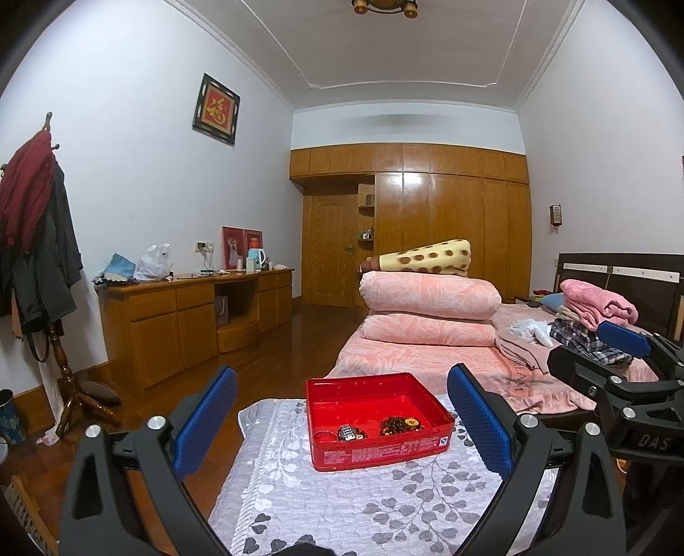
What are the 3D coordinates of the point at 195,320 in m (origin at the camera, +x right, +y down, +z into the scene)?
(-1.007, 0.197, 1.595)

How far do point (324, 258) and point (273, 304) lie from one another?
1.708 meters

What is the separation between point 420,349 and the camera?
107.6 centimetres

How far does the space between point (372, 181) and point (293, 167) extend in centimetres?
122.2

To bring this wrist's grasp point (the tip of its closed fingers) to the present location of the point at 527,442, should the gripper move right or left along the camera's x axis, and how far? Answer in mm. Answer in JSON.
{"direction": "right", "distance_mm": 57}

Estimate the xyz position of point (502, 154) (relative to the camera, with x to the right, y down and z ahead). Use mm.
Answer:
(2330, -1992, 2916)

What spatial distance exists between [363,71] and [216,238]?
277.3 cm

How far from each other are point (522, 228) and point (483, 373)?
315.2 centimetres

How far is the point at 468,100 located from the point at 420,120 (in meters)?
0.893

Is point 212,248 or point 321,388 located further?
point 212,248

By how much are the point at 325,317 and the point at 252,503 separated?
3.141 metres

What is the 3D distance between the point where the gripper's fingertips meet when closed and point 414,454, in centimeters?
36.3

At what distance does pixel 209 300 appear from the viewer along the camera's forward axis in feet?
5.716

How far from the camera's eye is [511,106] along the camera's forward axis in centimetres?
266.1

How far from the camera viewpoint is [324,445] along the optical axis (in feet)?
1.126

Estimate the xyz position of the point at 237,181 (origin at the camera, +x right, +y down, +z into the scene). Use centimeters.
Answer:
(-115.6, -120.0, 255.0)

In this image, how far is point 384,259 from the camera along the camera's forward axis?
120.7 centimetres

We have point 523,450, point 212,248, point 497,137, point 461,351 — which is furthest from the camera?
point 497,137

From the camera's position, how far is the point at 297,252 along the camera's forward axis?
164.89 inches

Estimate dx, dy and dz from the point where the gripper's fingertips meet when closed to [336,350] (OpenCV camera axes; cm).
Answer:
(-5.2, 47.7, 212.7)

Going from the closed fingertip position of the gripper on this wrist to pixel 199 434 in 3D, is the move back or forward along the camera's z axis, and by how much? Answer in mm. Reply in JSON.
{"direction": "back", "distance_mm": 53}

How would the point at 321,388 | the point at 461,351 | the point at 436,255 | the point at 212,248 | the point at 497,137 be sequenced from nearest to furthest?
the point at 321,388
the point at 461,351
the point at 436,255
the point at 212,248
the point at 497,137

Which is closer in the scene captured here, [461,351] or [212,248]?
[461,351]

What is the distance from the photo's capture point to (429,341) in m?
1.099

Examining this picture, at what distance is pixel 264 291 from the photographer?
2.488 m

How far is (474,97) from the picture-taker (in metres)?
2.733

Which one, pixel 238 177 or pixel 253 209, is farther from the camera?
pixel 253 209
